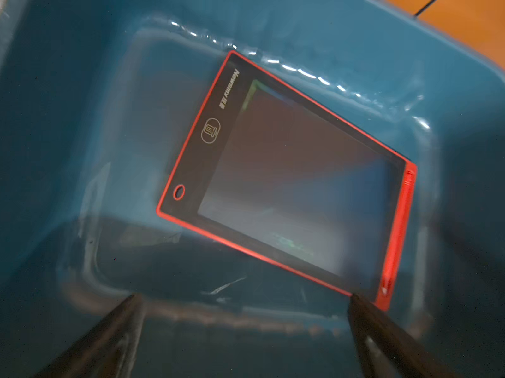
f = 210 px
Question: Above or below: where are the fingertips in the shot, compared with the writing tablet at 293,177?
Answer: Below

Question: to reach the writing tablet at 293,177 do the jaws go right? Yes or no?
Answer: Yes

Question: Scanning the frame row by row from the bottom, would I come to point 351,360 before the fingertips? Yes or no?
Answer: Yes

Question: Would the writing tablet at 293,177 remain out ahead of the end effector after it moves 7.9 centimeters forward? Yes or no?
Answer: Yes

